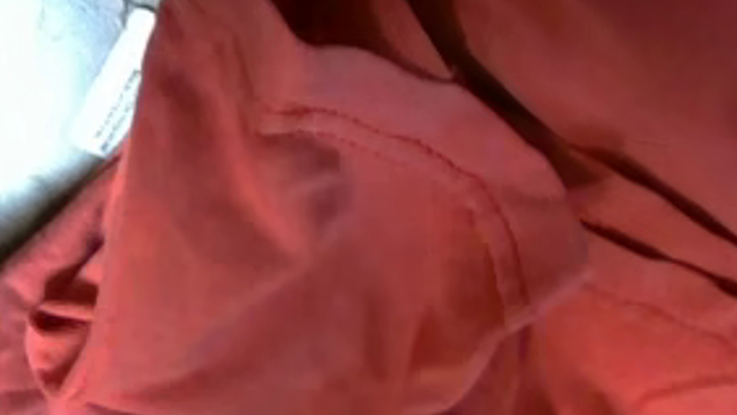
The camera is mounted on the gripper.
The distance between the lens and the spot at [382, 152] is 15 cm.
The photo places the spot at [484, 126] at a depth of 15 cm.
In camera coordinates, the spot at [424, 155] has a depth of 16 cm.
The depth of the spot at [137, 207] is 15 cm.
From the lens, the spot at [516, 3] is about 15 cm away.
The estimated depth of the spot at [184, 288] from the camera is 16 cm.
The estimated distance from the spot at [58, 50] to the spot at [424, 155] is 7 cm.
Relative to the camera, the spot at [58, 50] sits at a depth of 16 cm.
